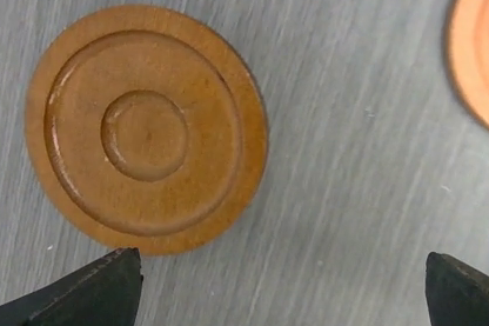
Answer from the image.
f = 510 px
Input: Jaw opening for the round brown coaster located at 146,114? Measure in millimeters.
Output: 109 mm
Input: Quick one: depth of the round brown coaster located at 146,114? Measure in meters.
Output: 0.224 m
